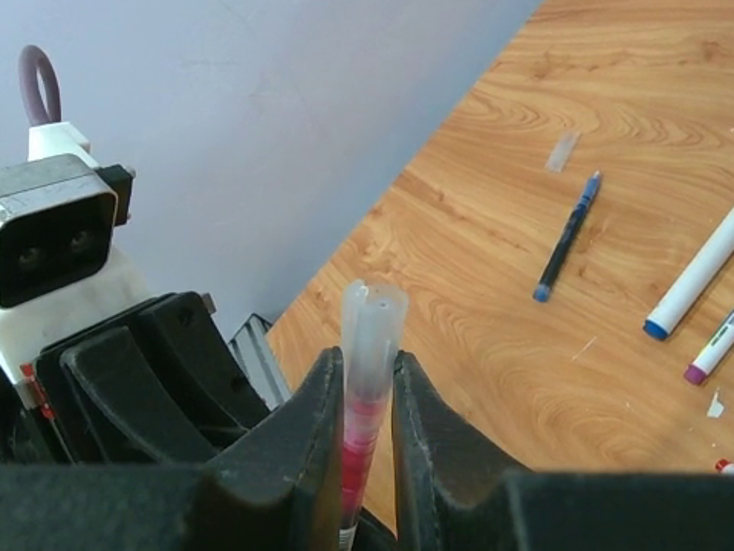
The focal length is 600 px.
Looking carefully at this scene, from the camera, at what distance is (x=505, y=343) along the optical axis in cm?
44.6

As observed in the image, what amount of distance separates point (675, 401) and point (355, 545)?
0.754 ft

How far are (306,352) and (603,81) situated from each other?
398 millimetres

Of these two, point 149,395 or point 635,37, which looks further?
point 635,37

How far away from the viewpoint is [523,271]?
0.476 m

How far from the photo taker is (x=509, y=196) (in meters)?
0.545

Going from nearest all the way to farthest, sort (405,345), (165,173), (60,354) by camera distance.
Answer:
(60,354), (405,345), (165,173)

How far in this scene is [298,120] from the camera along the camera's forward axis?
0.722 meters

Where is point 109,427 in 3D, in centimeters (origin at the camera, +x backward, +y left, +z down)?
(-19.4, 8.5, 5.0)

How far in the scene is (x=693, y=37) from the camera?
489 mm

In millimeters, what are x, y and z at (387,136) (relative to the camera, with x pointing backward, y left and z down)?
(-766, -27, -177)

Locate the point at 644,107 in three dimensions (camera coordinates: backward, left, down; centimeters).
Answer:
(-48.3, -22.7, -13.7)

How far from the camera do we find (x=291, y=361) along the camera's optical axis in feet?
2.159

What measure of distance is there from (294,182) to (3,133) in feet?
1.037

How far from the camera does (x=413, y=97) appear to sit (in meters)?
0.759

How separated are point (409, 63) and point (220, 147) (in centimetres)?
25.4

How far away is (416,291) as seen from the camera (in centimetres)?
56.5

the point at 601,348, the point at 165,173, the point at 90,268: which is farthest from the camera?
the point at 165,173

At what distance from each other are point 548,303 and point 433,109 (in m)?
0.412

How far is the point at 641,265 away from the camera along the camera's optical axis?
0.398 m

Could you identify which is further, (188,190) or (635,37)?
(188,190)

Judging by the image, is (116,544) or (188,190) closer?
(116,544)

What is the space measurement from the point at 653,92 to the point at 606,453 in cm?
30.9
